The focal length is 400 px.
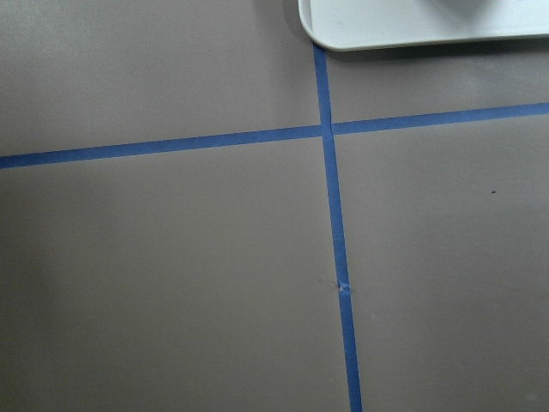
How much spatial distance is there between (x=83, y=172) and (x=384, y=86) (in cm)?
26.5

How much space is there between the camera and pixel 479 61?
34.2 cm

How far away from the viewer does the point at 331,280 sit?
0.337 meters

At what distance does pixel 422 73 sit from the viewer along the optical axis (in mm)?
341

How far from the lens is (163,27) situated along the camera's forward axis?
1.106 feet

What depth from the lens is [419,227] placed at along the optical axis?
339mm

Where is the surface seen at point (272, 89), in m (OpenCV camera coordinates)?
(-0.002, -0.100, 0.338)

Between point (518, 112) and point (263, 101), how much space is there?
0.719 feet

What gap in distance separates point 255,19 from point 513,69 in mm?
226

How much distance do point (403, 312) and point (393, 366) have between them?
47mm

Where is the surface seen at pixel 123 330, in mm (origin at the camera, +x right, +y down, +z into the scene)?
(-127, 102, 334)

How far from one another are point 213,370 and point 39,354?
146 mm

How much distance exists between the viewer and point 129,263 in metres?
0.334

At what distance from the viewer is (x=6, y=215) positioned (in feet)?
1.091

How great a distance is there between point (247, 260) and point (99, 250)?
0.124 m

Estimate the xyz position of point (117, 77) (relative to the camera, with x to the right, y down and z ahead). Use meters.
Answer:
(-0.133, -0.110, 0.336)

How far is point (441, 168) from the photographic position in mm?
340

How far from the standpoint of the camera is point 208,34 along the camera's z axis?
33.8 cm
